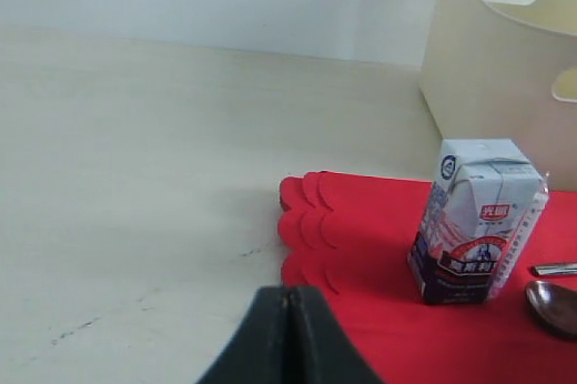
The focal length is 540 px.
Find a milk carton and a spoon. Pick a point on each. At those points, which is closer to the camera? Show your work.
Milk carton: pixel (487, 199), depth ≈ 29.6 cm
Spoon: pixel (574, 315), depth ≈ 34.9 cm
Depths: 29.6 < 34.9
Closer to the camera: milk carton
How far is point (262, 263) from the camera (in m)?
0.381
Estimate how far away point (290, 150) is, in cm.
50.4
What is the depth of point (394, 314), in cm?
34.0
